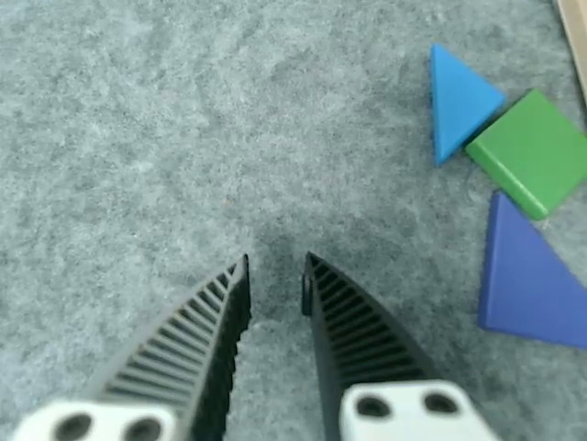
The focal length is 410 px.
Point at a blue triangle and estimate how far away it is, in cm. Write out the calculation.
Position in the image: (465, 100)
Endpoints: (433, 104), (503, 102)
Apparent size = √((503 − 433)² + (104 − 102)²) = 70 px
Real size ≈ 2.4 cm
Distance = focal length × real size ÷ apparent size = 410 × 2.4 ÷ 70 = 14.1 cm
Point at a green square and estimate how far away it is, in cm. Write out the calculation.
Position in the image: (533, 151)
Endpoints: (500, 118), (571, 191)
Apparent size = √((571 − 500)² + (191 − 118)²) = 102 px
Real size ≈ 3.4 cm
Distance = focal length × real size ÷ apparent size = 410 × 3.4 ÷ 102 = 13.7 cm
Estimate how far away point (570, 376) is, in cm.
13.8
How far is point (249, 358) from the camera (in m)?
0.147
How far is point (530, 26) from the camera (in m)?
0.164
